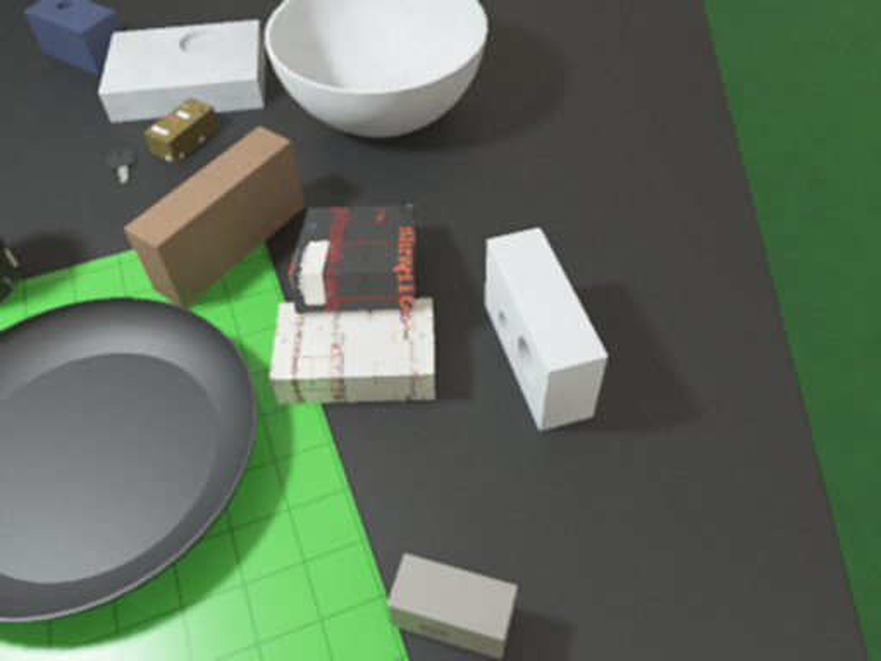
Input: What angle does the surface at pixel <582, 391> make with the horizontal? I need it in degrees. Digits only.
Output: 90
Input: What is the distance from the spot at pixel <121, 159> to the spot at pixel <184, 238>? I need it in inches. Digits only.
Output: 8.0
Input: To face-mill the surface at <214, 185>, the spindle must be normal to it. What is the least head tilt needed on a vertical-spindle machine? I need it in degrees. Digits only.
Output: 0
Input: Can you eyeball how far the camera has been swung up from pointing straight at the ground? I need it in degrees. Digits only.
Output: 38
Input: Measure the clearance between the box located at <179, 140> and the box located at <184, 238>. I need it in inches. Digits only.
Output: 4.1
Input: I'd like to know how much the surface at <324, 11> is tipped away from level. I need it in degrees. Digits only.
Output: 73
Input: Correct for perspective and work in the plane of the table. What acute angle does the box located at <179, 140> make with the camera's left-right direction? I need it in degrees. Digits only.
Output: 59
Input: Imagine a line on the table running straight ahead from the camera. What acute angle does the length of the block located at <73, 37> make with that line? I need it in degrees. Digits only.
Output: 57
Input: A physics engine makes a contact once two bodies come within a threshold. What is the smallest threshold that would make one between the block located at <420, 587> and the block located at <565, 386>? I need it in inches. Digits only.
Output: 4.8
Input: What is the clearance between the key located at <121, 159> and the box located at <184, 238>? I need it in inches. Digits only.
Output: 4.8
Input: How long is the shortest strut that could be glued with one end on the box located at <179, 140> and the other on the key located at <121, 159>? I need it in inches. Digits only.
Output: 0.6
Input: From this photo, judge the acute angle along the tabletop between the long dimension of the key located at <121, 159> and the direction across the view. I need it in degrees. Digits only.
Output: 71
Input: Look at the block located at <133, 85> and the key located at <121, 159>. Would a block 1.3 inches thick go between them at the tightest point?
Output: Yes.
